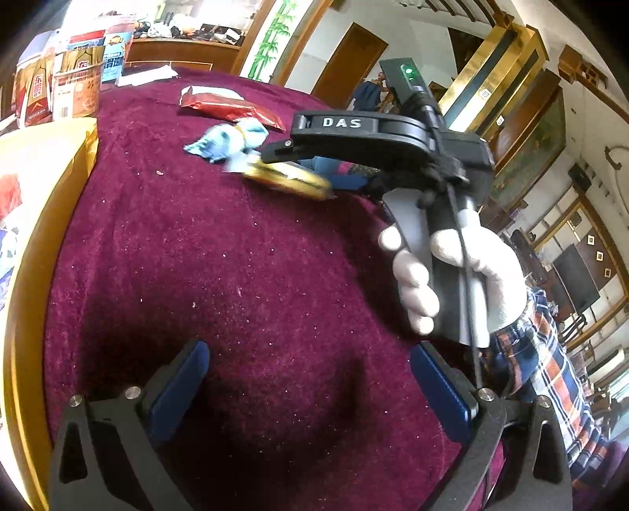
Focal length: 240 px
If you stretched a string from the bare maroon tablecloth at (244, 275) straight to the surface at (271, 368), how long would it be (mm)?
about 61 millimeters
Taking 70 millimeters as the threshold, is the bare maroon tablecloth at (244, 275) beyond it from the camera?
yes
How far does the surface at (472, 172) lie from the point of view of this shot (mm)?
about 109 millimeters
